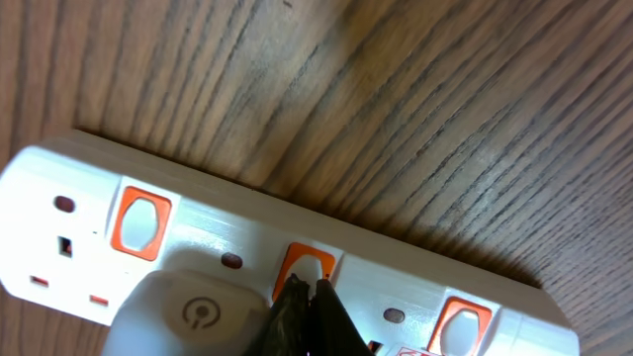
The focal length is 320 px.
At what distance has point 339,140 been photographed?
0.346 ft

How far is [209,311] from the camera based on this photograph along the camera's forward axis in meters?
0.083

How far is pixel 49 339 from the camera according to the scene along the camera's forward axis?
173 millimetres

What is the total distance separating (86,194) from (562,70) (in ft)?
0.476

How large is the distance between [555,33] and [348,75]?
2.22 inches

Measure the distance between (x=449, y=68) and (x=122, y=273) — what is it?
0.401ft

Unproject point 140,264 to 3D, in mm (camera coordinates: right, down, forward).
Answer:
(-56, 29, 103)

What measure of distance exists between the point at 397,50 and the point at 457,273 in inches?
3.02

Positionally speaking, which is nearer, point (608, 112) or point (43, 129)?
point (608, 112)

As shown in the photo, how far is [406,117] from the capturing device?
10.0 centimetres

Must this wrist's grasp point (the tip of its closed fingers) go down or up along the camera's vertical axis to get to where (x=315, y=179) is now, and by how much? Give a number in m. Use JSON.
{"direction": "up", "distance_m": 0.034}

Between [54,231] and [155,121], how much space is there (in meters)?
0.048

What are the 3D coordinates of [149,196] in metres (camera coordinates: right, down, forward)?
(-0.051, 0.006, 0.099)

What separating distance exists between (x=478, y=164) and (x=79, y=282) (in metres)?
0.143

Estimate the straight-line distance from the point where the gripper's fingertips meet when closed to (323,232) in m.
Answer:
0.020

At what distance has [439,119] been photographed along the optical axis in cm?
9.9

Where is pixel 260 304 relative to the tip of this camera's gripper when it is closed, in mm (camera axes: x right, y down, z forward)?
(-15, 2, -2)

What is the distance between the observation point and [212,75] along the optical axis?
101 millimetres

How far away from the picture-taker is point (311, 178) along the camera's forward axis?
11.2 centimetres

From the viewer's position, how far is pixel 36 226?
4.05 inches

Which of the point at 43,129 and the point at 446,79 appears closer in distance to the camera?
the point at 446,79

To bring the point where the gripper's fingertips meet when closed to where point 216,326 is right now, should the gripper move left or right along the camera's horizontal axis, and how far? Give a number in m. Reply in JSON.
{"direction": "left", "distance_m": 0.024}

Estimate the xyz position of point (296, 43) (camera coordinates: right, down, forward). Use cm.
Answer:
(-0.5, -3.9, 9.4)

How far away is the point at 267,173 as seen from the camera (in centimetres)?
11.4
